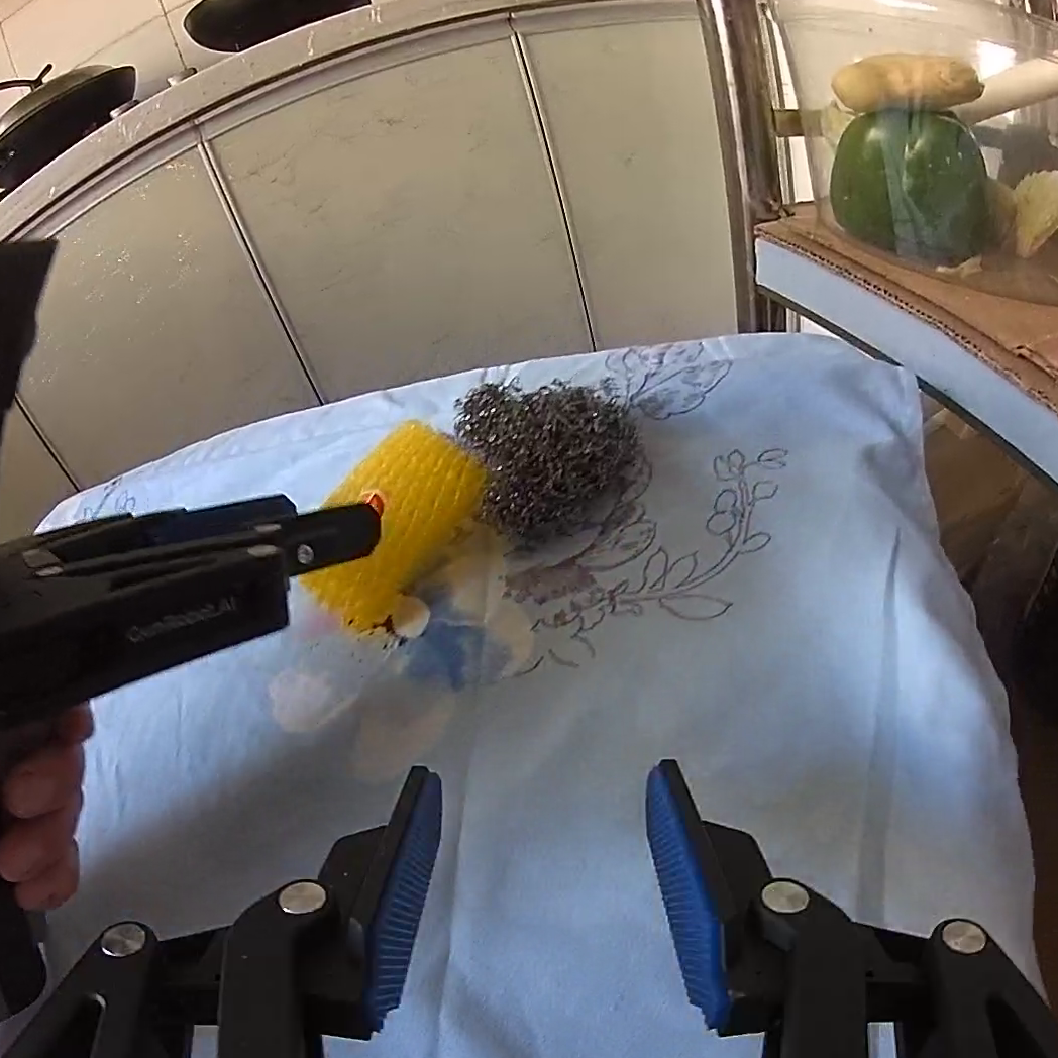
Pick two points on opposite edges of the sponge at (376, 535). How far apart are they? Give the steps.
Real span ≈ 7.6 cm
Opposite edges: (321, 603), (453, 441)
Span in the image = √((453 - 321)² + (603 - 441)²) = 209 px
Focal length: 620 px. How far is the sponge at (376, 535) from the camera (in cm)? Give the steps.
Distance from the camera = focal length × real span / span in the image = 620 × 7.6 / 209 = 22.5 cm
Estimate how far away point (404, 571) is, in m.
0.215
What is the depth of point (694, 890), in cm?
8.2
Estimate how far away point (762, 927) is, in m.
0.072
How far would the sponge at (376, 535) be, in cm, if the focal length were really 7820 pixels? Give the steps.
Distance from the camera = focal length × real span / span in the image = 7820 × 7.6 / 209 = 284.4 cm
